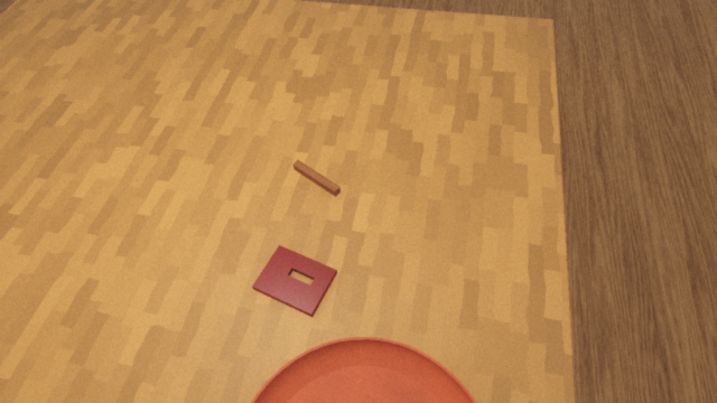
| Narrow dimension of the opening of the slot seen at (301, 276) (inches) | 0.4 |
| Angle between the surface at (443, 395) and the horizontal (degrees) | 26 |
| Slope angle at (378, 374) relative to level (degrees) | 0 |
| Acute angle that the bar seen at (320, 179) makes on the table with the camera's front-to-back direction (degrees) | 47 |
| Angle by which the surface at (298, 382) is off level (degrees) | 26 |
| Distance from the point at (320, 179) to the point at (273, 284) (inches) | 6.5 |
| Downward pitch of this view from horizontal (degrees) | 55 |
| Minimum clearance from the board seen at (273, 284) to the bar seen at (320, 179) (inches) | 4.0 |
